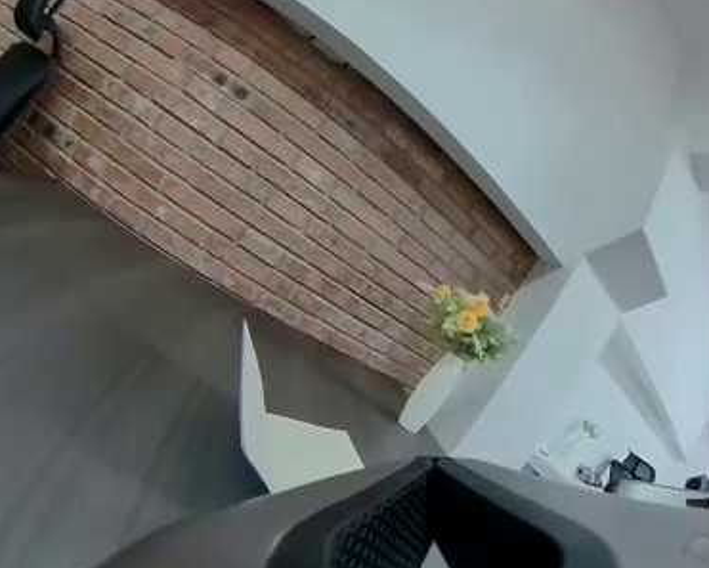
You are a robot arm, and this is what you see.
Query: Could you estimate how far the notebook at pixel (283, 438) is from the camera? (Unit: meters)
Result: 0.367 meters
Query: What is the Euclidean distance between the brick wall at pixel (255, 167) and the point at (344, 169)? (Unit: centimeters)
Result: 23.0 centimeters
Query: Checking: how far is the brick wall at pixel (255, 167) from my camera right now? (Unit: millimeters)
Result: 741 millimeters
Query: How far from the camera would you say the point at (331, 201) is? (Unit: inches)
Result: 31.1 inches
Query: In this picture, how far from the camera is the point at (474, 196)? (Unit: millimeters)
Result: 853 millimeters
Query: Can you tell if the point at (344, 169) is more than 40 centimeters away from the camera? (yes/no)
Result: yes
